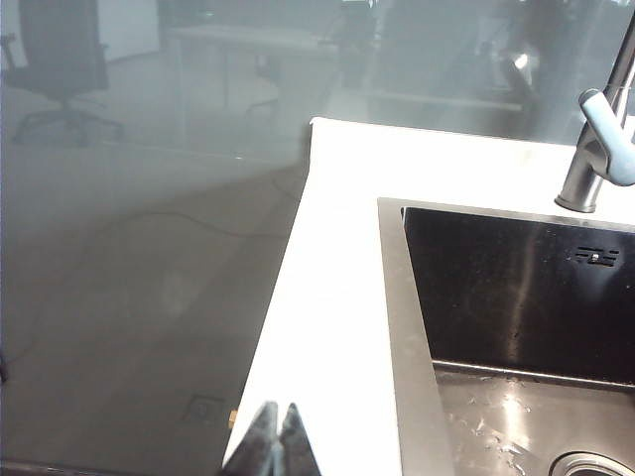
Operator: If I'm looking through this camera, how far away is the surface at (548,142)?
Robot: 59.8 cm.
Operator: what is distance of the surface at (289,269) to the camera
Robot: 33.4 cm.
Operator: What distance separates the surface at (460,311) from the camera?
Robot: 53.2 cm.
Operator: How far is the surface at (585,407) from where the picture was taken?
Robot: 53.3 cm.
